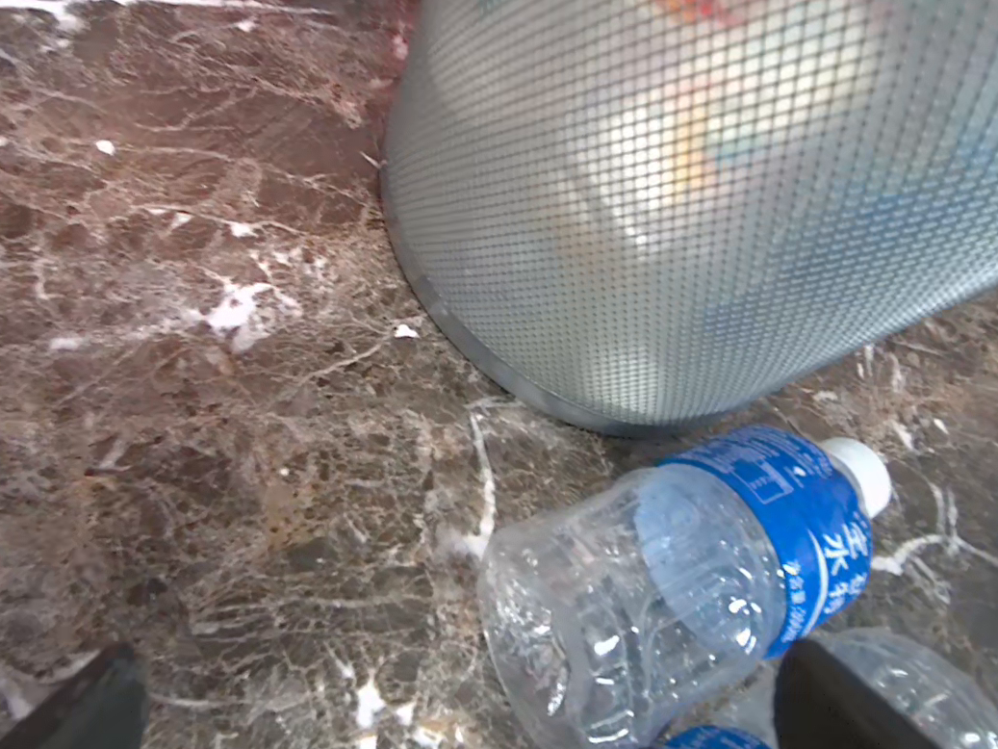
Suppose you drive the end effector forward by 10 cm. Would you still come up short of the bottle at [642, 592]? No.
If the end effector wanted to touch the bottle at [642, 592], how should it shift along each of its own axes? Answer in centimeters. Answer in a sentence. You'd move 5.3 cm right, 5.8 cm down and 6.4 cm forward.
